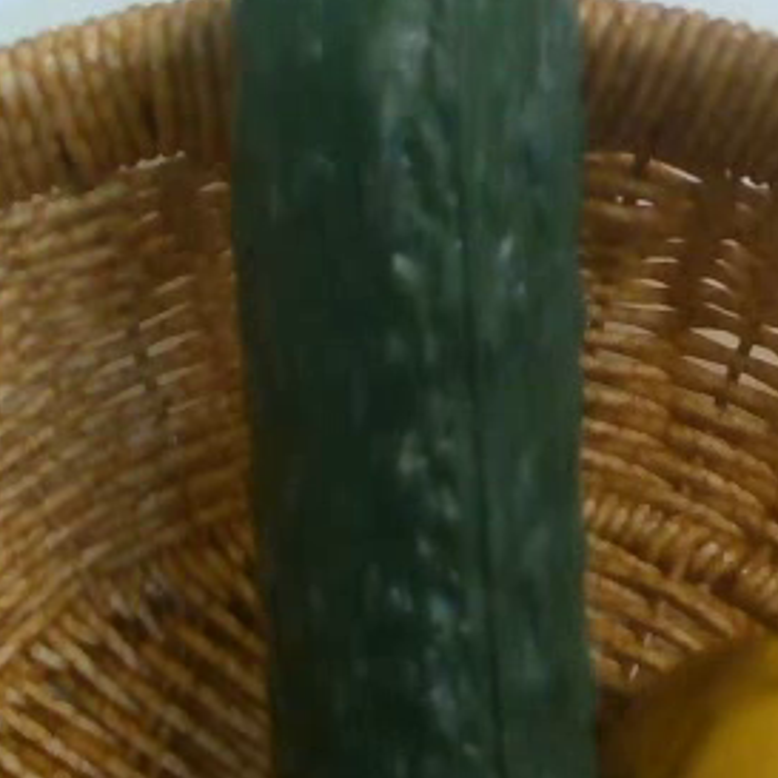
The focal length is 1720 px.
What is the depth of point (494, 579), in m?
0.18
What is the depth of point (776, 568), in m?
0.26
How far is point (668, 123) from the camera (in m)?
0.22
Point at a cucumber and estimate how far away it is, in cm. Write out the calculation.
Location: (406, 24)
Opposite edges: (254, 478), (576, 473)
Size in pixels = sqrt((576 - 254)^2 + (478 - 473)^2) = 322 px
True size ≈ 3.5 cm
Distance = focal length * true size / size in pixels = 1720 * 3.5 / 322 = 18.7 cm
